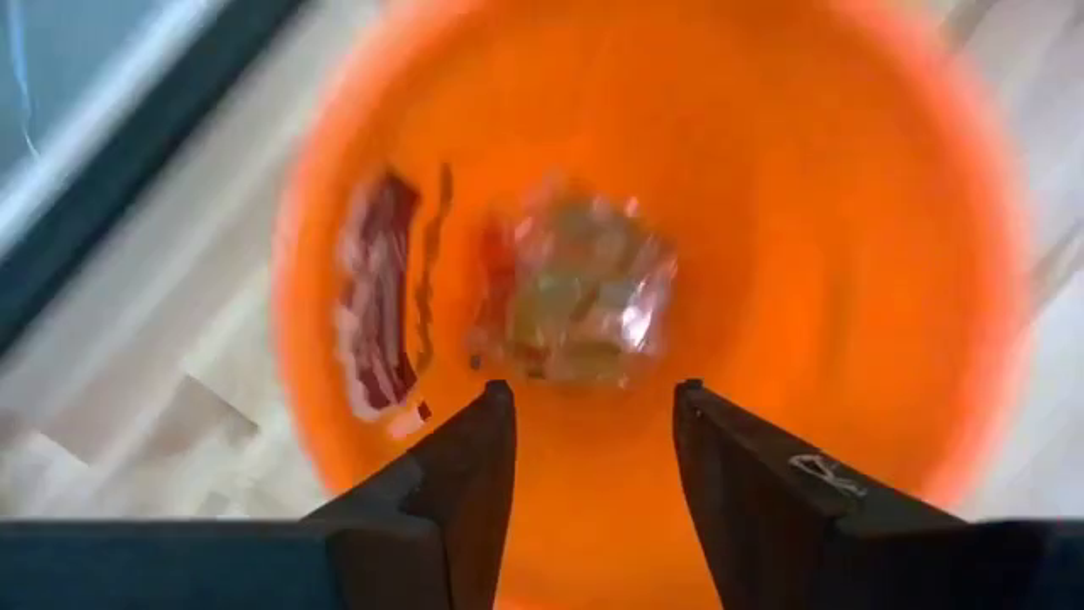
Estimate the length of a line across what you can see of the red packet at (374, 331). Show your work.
Actual span ≈ 5.6 cm
Edges: (374, 417), (376, 180)
Span in pixels = sqrt((376 - 374)^2 + (417 - 180)^2) = 237 px
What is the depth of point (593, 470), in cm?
18.9
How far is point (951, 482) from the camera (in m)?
0.13
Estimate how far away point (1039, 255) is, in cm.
27.4
